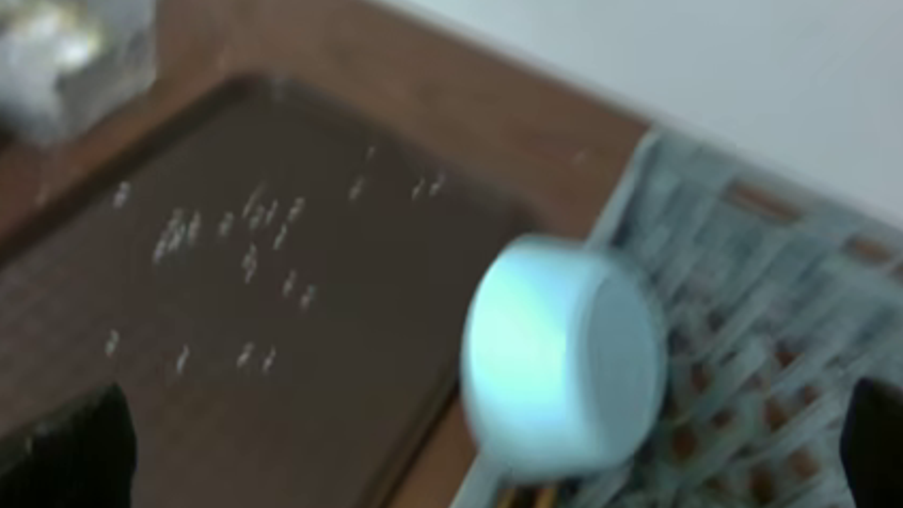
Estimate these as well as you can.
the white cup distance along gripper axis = 166 mm
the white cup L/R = right
